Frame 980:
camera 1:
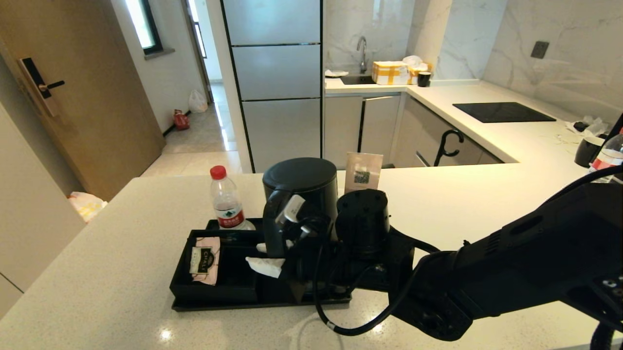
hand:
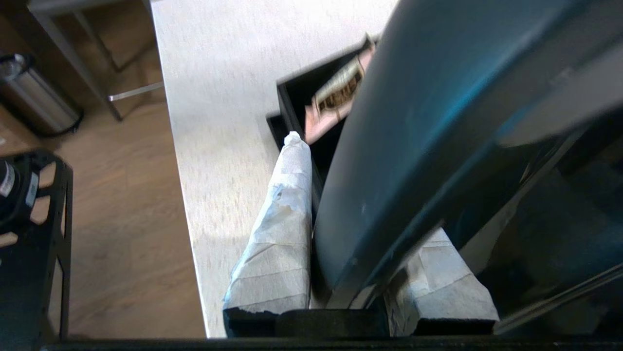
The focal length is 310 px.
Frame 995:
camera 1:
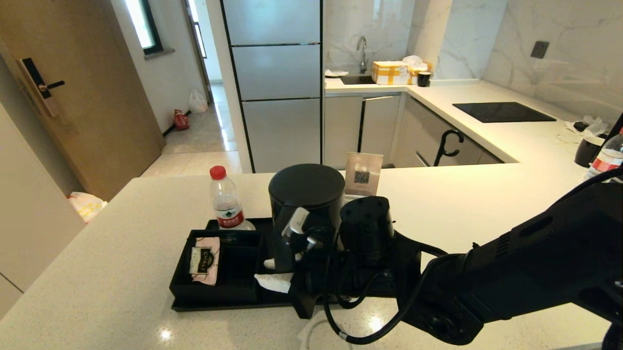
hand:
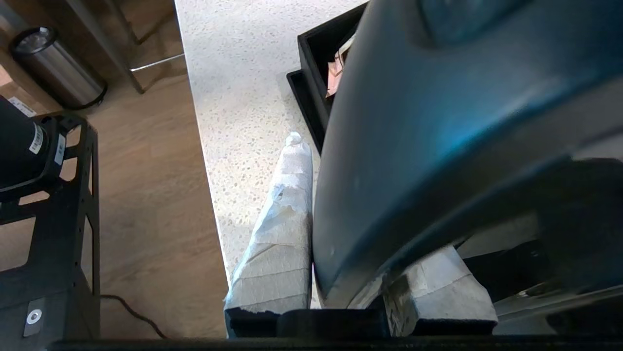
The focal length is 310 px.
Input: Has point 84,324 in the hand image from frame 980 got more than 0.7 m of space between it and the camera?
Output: Yes
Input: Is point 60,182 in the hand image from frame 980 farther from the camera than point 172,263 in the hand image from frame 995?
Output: No
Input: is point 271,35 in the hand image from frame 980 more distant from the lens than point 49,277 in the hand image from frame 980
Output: Yes
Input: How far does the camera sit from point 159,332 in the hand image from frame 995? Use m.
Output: 0.941 m
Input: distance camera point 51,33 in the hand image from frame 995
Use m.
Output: 1.178 m
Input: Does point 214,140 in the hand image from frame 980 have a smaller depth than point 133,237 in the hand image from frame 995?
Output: Yes
